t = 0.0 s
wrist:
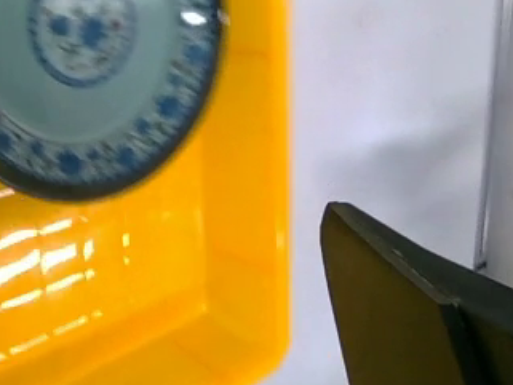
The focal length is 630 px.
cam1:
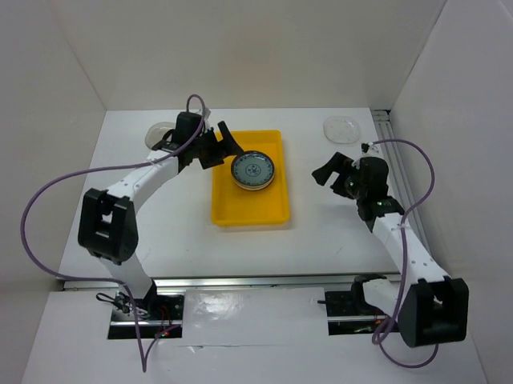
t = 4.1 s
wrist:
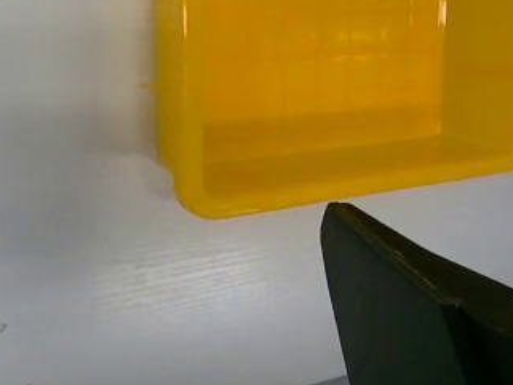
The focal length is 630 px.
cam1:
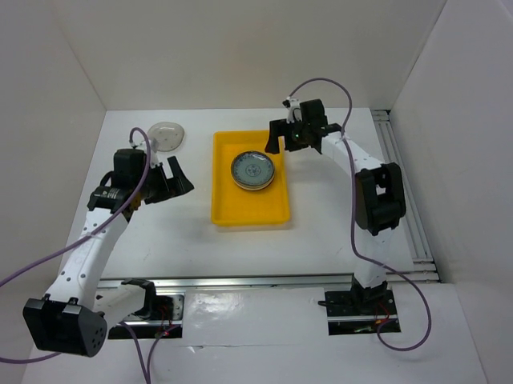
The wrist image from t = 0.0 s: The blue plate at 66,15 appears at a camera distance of 9.8 in.
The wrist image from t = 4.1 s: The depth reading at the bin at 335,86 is 15.9 in.
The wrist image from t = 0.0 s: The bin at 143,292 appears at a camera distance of 14.5 in.
